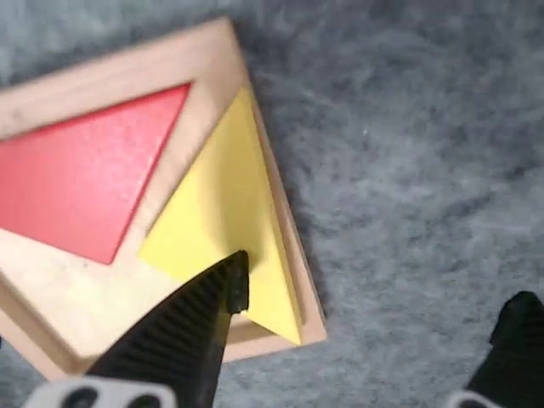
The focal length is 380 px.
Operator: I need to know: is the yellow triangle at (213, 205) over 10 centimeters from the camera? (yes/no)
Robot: Yes
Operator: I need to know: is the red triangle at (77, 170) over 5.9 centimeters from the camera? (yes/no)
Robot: Yes
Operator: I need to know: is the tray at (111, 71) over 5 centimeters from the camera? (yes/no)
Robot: Yes
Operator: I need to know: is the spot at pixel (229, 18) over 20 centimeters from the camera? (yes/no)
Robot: No
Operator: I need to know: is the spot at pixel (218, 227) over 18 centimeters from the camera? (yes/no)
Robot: No
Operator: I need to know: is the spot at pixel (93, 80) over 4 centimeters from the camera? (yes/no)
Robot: Yes
